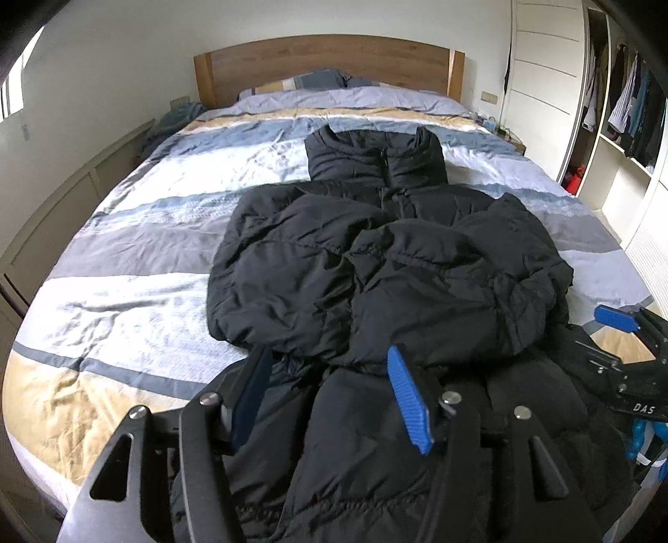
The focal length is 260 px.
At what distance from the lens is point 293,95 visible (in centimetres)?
114.4

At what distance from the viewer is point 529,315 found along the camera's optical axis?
7.38 inches

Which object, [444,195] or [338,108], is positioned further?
[338,108]

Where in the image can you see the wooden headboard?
(330, 59)

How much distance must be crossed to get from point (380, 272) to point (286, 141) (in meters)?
0.684

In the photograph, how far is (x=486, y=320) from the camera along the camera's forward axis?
18.7 centimetres

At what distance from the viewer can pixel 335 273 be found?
22.7cm

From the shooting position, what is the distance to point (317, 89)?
117.2 cm

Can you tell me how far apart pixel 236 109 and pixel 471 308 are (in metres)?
1.477

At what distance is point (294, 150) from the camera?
2.149ft

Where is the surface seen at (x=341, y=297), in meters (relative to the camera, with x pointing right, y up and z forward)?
(0.009, -0.013, 0.218)

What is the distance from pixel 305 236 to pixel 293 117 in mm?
985

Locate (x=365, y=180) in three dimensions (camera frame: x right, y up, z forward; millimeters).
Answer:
(63, 185, 443)

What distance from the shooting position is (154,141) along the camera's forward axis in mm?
1173

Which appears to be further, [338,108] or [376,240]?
[338,108]

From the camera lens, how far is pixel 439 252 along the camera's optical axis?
0.752 feet

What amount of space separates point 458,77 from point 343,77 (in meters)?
0.849
